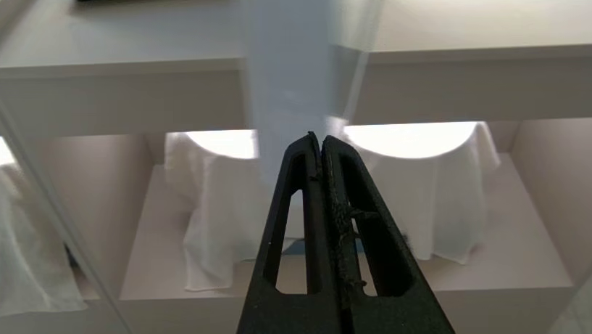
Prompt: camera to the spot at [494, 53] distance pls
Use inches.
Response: 19.0 in

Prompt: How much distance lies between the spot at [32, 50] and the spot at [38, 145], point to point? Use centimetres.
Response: 13.9 cm

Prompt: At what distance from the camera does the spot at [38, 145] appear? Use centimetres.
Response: 58.0 cm

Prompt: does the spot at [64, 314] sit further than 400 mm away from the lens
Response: yes

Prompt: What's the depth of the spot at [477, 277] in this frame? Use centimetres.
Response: 86.7 cm

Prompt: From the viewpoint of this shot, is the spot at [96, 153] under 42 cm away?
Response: no

